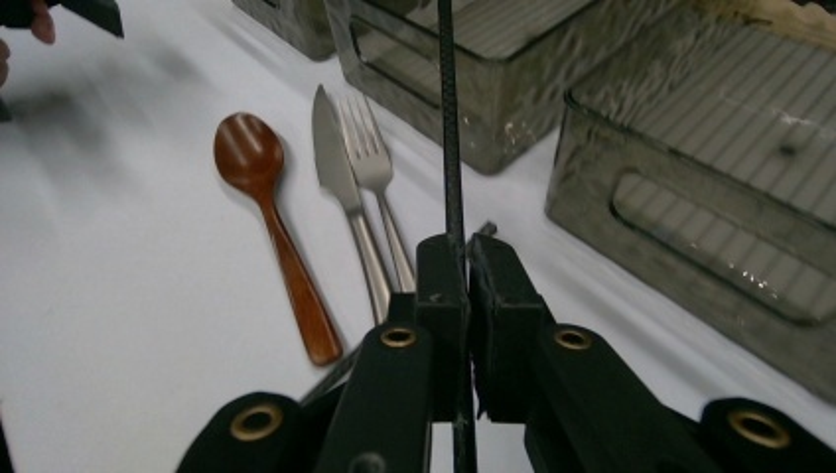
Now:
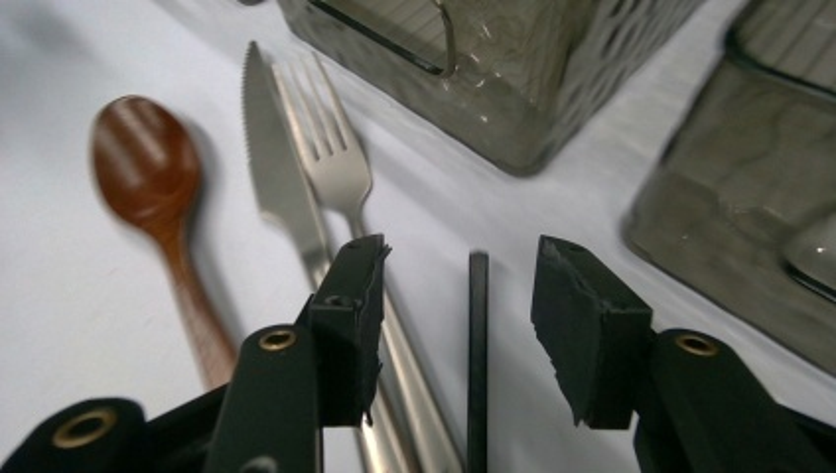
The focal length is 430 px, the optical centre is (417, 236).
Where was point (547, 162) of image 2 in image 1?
[503, 167]
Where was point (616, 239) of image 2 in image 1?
[543, 214]
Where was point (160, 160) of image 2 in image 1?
[259, 151]
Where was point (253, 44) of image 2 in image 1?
[320, 86]
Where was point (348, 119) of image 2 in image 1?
[380, 136]
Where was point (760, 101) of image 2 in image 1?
[582, 124]
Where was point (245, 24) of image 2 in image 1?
[314, 74]
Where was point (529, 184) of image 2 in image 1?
[492, 180]
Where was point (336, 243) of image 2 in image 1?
[367, 209]
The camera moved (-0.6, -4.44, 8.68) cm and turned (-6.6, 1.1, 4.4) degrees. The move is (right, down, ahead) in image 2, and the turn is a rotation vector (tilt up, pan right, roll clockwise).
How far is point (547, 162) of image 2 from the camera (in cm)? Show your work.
In image 1: (503, 167)
Lens distortion: small
Corrected for the turn = (503, 167) rotated by (6.6, -1.1, -4.4) degrees = (489, 109)
Parallax in x = 489 - 547 = -58 px
Pixels from centre = 489 - 417 = 72 px
Depth = (focal length * move right - pixels from centre * move ahead) / parallax = (430 * (-0.6) - 72 * 8.68) / (-58) = (-258 - 624.96) / (-58) = -882.96 / (-58) = 15.2 cm
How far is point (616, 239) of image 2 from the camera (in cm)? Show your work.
In image 1: (543, 214)
Lens distortion: small
Corrected for the turn = (543, 214) rotated by (6.6, -1.1, -4.4) degrees = (532, 155)
Parallax in x = 532 - 616 = -84 px
Pixels from centre = 532 - 417 = 115 px
Depth = (focal length * move right - pixels from centre * move ahead) / parallax = (430 * (-0.6) - 115 * 8.68) / (-84) = (-258 - 998.2) / (-84) = -1256.2 / (-84) = 15.0 cm
